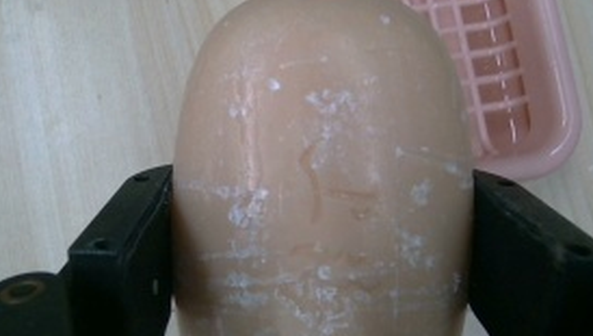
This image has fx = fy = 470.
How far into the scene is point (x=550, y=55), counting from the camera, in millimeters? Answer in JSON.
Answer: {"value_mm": 155}
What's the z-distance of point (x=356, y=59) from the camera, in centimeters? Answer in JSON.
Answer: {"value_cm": 7.3}
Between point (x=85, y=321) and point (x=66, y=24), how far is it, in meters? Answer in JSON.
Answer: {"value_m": 0.150}
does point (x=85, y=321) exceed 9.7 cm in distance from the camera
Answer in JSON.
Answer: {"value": false}
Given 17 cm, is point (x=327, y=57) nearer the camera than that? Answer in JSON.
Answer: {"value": true}
